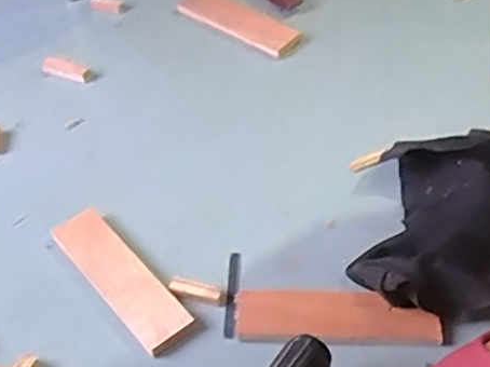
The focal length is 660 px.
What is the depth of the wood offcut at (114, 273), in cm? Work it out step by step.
Opposite edges: (70, 217), (176, 340)
Physical span ≈ 16.1 cm
Span in the image = √((176 − 70)² + (340 − 217)²) = 162 px
Distance from the camera = focal length × physical span / span in the image = 660 × 16.1 / 162 = 65.6 cm
